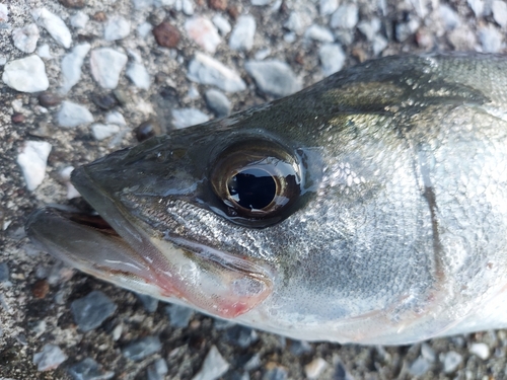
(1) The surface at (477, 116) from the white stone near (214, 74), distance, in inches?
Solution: approx 2.2 in
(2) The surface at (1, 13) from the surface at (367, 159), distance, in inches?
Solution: approx 3.0 in
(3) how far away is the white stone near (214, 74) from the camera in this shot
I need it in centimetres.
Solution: Somewhere near 15.0 cm.
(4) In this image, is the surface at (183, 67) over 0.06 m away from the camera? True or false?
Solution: true
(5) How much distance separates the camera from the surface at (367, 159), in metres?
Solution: That's 0.113 m.
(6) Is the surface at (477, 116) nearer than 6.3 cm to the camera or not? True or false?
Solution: false
